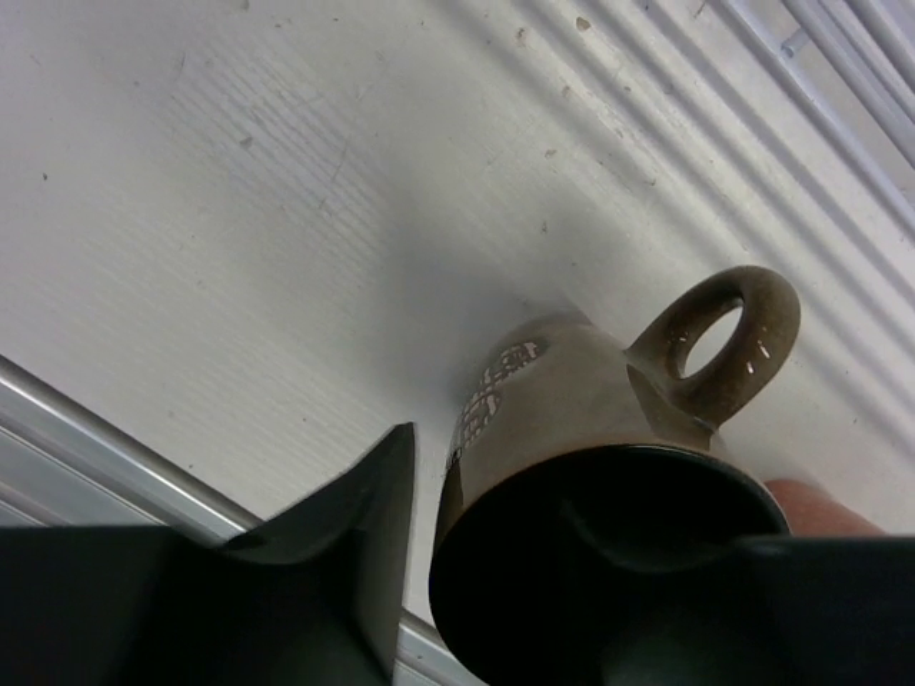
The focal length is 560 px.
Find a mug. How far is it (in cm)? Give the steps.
Location: (586, 436)
Opposite edges: (435, 540), (780, 366)
Size in the image = √((780 − 435)² + (540 − 366)²) = 386 px
Real size ≈ 6.5 cm
Distance from the camera = focal length × real size ÷ size in the image = 560 × 6.5 ÷ 386 = 9.4 cm
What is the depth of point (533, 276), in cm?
16.5
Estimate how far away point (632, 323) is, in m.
0.17
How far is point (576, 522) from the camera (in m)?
0.09
